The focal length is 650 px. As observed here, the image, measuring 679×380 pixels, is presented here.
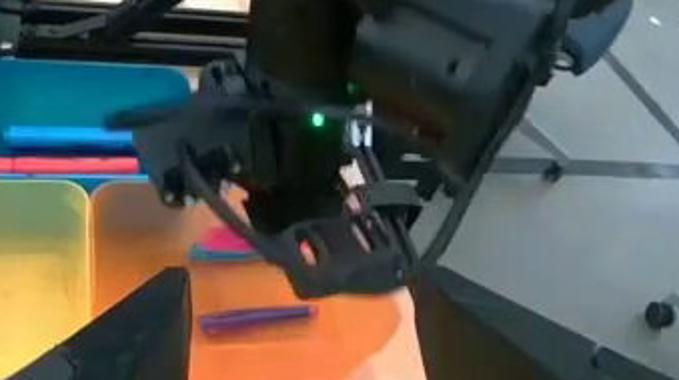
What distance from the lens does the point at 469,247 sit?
5.972 feet

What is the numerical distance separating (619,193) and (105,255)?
204.3 cm

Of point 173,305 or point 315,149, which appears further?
point 315,149

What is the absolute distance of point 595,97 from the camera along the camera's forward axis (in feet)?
8.51

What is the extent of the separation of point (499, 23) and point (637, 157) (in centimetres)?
233.0

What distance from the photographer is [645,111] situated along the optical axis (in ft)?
8.63

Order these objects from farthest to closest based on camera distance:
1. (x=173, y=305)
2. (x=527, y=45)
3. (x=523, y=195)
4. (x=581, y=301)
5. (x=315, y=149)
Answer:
1. (x=523, y=195)
2. (x=581, y=301)
3. (x=315, y=149)
4. (x=527, y=45)
5. (x=173, y=305)

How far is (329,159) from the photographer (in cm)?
34.1

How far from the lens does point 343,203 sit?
0.34 metres

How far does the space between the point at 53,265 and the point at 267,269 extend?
0.506 feet

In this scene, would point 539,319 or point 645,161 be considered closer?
point 539,319

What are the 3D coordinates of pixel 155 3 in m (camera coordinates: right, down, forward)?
(-0.169, -0.172, 0.576)

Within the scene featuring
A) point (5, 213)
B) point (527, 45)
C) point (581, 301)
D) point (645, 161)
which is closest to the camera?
point (527, 45)

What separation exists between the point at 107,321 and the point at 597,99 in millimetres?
2719

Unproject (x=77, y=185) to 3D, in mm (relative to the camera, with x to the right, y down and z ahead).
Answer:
(-168, -3, 398)

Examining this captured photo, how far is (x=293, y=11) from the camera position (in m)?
0.28

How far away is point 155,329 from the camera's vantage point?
0.256 ft

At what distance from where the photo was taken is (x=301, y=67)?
0.30m

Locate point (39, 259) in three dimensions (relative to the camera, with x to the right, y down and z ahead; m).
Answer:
(-0.209, 0.048, 0.427)

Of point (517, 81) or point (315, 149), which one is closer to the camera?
point (517, 81)

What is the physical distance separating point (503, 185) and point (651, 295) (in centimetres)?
49.3

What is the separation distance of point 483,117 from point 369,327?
0.20m

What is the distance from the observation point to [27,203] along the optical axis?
401mm
